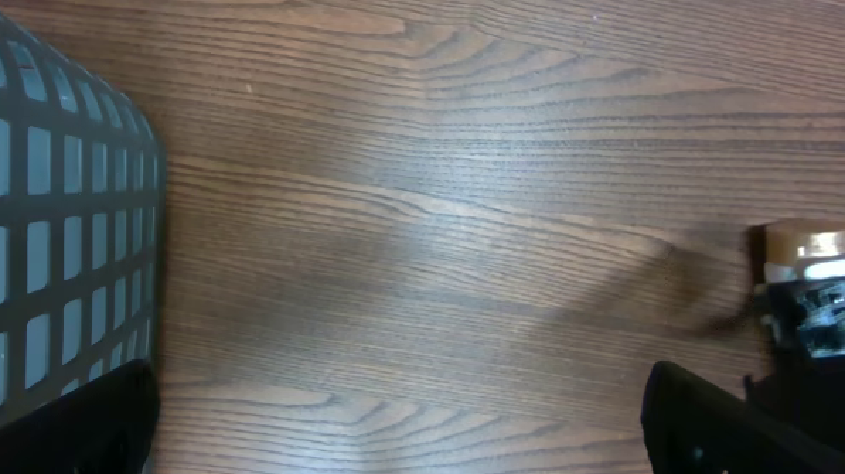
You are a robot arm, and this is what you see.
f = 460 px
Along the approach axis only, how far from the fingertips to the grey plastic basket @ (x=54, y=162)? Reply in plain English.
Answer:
Around 100 millimetres forward.
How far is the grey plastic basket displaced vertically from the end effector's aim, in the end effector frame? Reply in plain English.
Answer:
Move 16 millimetres up.
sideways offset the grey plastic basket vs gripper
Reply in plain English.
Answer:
About 133 millimetres left, I think.
